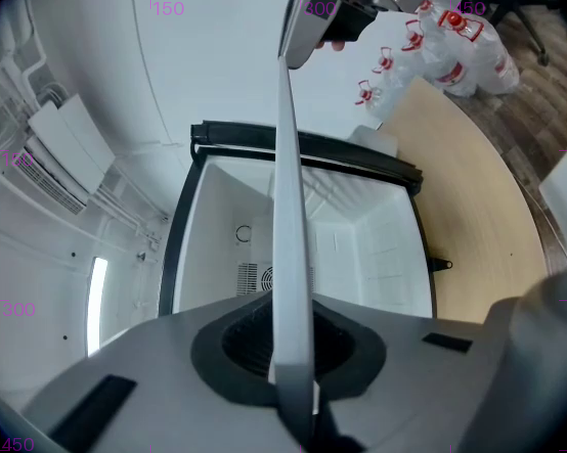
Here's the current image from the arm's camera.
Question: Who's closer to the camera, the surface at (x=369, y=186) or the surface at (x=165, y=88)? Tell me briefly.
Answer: The surface at (x=369, y=186) is closer.

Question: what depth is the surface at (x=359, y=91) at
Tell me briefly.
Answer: Close to 33.0 inches.

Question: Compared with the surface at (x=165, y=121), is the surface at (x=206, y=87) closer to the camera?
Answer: yes

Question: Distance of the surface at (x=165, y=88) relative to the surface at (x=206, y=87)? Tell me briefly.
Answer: The distance is about 15.7 inches.

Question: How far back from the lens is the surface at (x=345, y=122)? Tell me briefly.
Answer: Roughly 43.9 inches from the viewpoint.

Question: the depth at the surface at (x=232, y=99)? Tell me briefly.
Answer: About 42.4 inches.

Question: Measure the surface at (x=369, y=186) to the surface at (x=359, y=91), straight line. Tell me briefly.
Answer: Around 44.9 inches, point to point.

